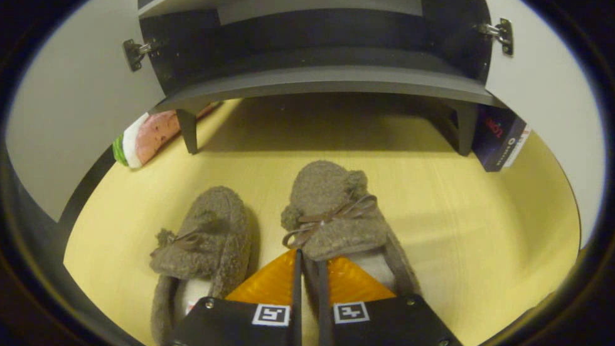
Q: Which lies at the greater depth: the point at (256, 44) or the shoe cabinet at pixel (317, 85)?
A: The point at (256, 44).
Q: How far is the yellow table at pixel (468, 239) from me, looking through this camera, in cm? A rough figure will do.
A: 16 cm.
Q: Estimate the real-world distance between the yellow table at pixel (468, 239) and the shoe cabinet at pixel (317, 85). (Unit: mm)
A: 260 mm.
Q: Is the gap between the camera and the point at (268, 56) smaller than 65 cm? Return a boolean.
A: True
